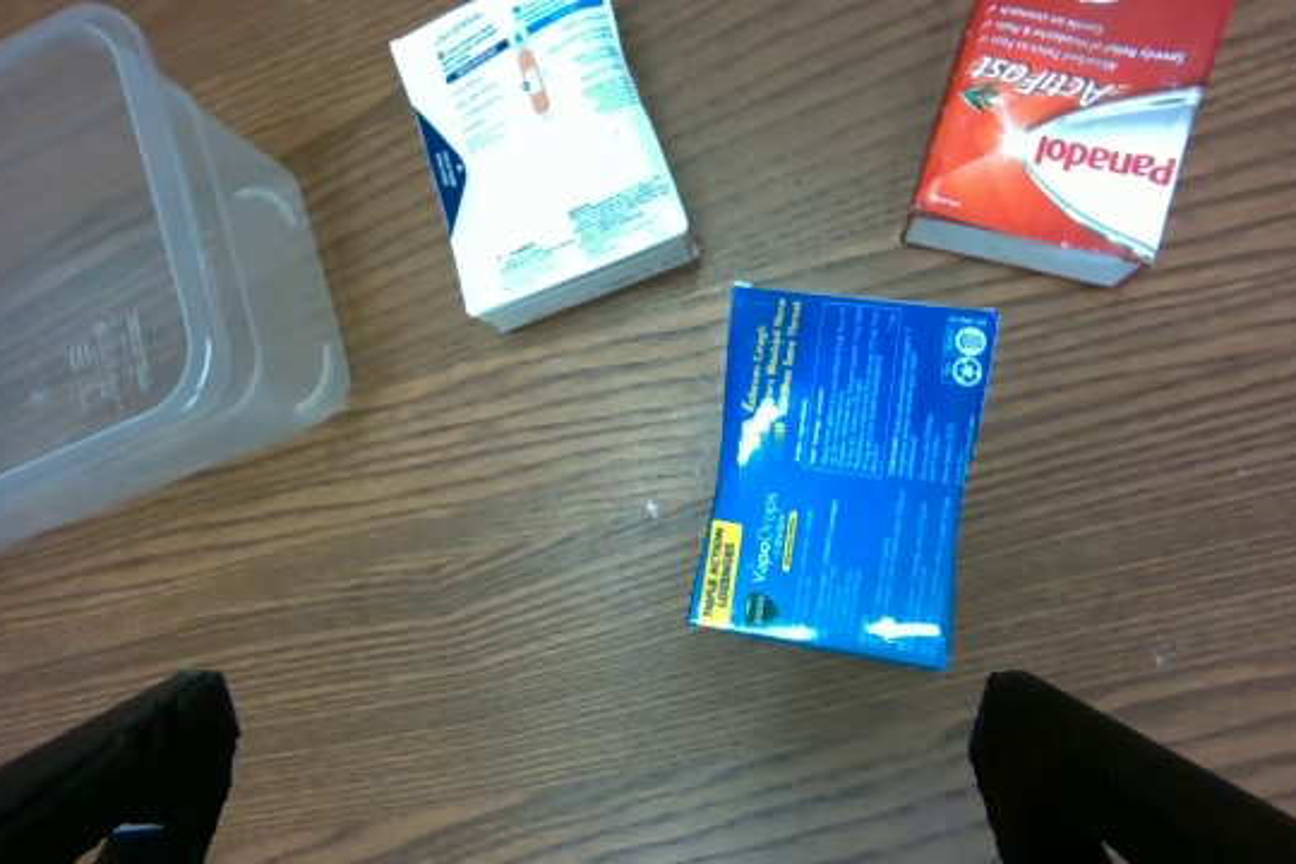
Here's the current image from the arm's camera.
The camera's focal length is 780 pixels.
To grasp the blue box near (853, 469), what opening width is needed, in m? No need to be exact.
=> 0.07m.
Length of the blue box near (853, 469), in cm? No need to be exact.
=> 11cm.
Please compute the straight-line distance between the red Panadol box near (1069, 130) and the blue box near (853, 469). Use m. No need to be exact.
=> 0.12m.
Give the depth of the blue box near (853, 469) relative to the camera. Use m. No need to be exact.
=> 0.24m.
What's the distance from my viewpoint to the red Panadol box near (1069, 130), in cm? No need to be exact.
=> 23cm.
